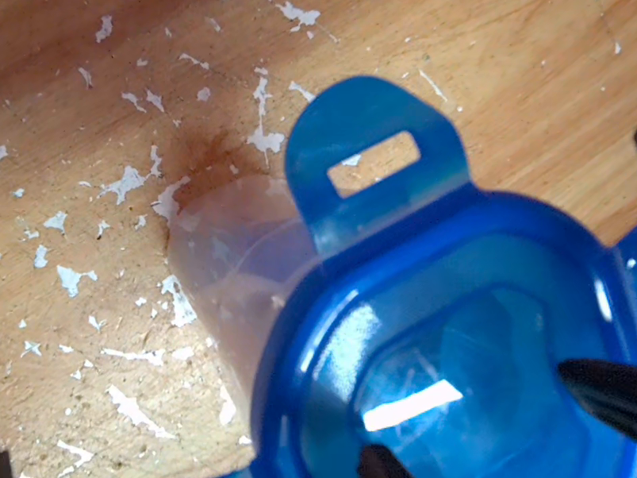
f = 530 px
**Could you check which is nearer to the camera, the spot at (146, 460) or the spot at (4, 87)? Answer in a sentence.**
Checking the spot at (146, 460) against the spot at (4, 87), the one with less depth is the spot at (4, 87).

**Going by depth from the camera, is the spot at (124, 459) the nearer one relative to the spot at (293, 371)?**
no

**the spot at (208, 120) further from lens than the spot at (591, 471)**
yes

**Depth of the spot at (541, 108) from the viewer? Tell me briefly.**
The depth at the spot at (541, 108) is 30.3 cm.

